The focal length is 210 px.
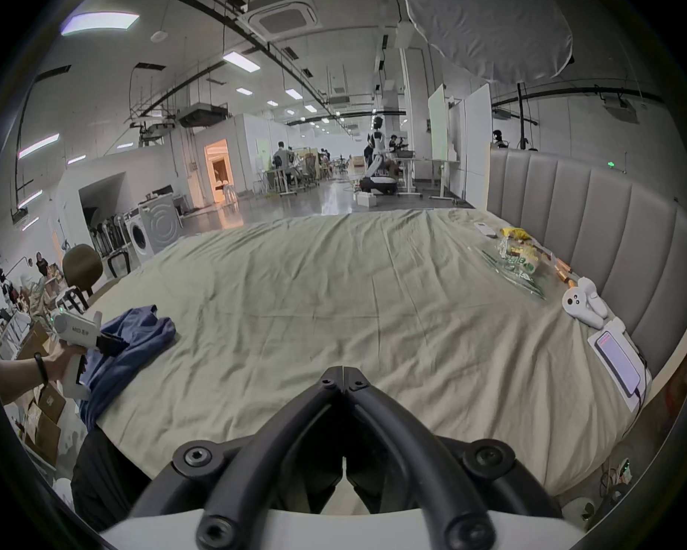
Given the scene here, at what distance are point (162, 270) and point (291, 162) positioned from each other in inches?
237.61

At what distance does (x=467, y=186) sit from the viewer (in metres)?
2.816

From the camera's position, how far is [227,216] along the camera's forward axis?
4182 mm

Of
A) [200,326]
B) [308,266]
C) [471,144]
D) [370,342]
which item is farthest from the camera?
[471,144]

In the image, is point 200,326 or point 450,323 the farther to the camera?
point 200,326

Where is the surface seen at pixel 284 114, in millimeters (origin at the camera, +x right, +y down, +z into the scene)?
(-2100, -5669, 5904)

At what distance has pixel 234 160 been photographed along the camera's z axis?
592.2cm

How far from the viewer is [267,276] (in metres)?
0.559

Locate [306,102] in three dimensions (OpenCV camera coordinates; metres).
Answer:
(-1.317, -6.048, 5.758)

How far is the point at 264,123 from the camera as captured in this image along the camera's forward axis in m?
6.039

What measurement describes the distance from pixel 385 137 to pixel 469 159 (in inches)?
69.00

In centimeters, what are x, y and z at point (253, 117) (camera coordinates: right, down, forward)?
(-314.7, -550.6, 560.8)

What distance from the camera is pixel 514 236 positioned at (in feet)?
2.012

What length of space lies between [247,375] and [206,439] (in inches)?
4.91

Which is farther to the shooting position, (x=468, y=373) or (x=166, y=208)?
(x=166, y=208)

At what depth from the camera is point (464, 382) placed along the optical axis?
24.8 cm

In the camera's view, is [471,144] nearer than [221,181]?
Yes

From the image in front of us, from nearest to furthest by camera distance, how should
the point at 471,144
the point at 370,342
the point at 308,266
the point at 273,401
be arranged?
the point at 273,401, the point at 370,342, the point at 308,266, the point at 471,144

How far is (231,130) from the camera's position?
543.3 cm

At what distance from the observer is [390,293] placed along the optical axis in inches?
17.64

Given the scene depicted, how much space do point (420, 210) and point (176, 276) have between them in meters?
1.142

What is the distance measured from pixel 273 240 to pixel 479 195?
2.842 m

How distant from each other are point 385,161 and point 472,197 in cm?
201.3
